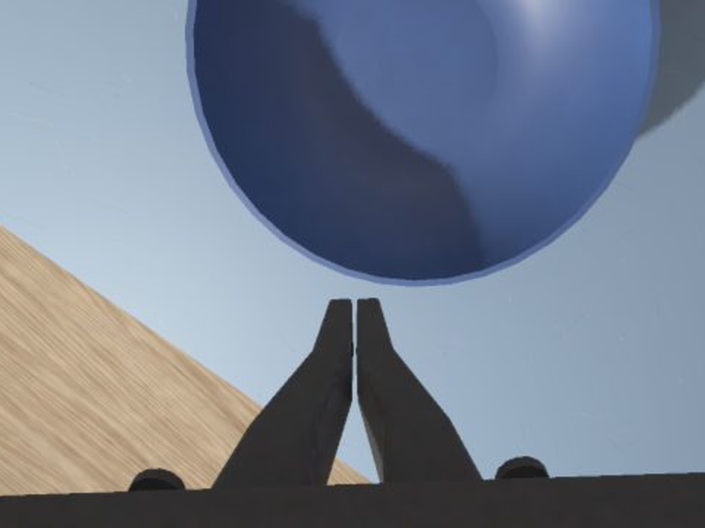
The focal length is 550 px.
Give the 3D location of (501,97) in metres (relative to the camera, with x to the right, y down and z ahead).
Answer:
(0.066, -0.074, 0.241)

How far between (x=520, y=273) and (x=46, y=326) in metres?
1.29

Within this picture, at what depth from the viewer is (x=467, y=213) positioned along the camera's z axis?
0.25 meters

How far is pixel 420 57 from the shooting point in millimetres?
239

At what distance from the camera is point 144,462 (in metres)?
1.42

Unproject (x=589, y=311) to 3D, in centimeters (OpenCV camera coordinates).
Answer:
(12.3, 2.5, 28.0)

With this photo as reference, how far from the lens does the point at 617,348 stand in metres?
0.29

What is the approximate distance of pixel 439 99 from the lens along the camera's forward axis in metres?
0.24

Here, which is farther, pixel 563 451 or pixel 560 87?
pixel 563 451

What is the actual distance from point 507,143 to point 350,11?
3.48 inches

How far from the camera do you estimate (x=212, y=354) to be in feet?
1.01

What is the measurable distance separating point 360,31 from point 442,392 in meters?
0.19

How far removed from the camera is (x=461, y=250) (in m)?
0.24

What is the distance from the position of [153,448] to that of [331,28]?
4.519 feet

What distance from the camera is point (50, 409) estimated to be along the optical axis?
1380 millimetres
